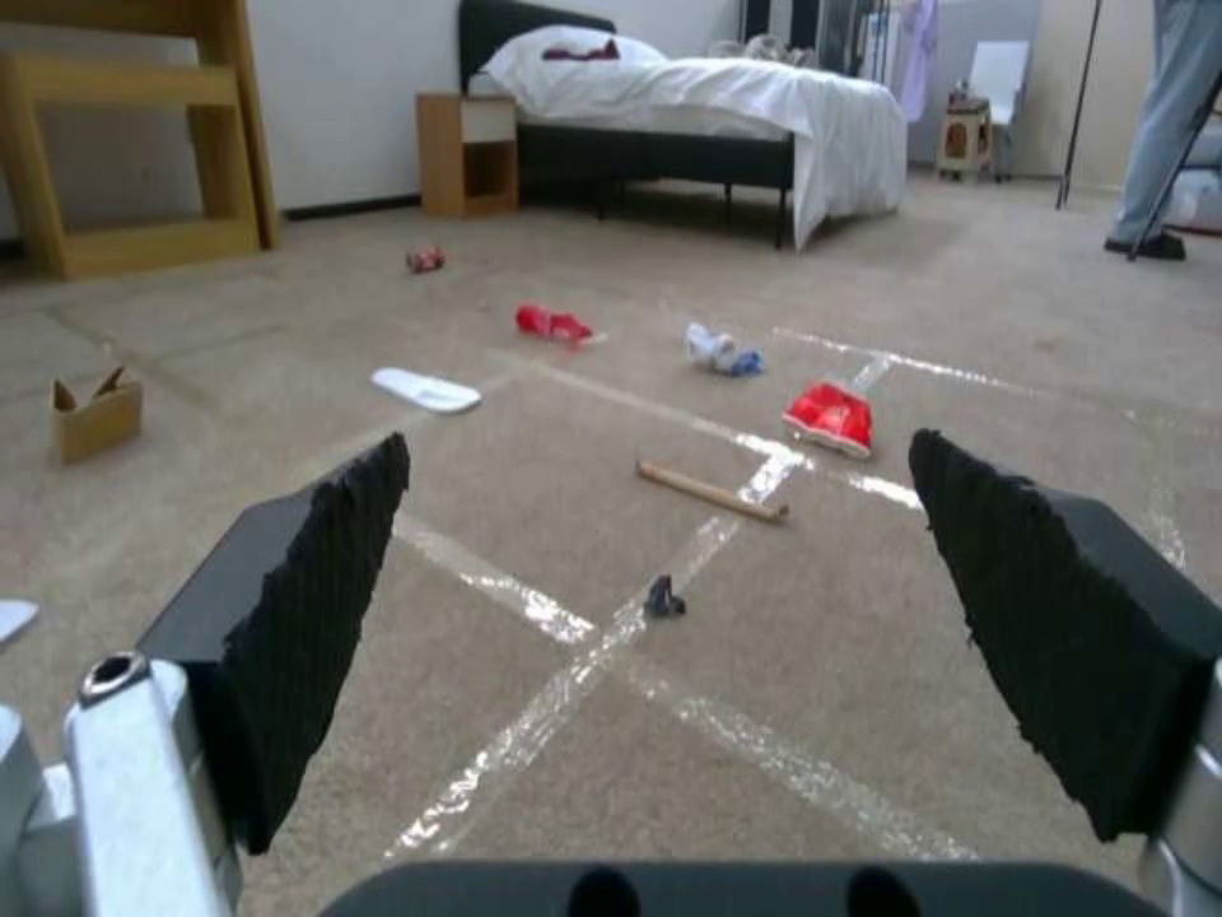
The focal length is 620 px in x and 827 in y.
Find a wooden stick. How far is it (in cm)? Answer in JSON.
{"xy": [647, 469], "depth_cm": 100.7}
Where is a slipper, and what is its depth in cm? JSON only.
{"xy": [439, 396], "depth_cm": 123.8}
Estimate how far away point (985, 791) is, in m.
0.560
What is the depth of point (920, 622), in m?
0.745
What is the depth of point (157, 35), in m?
2.276
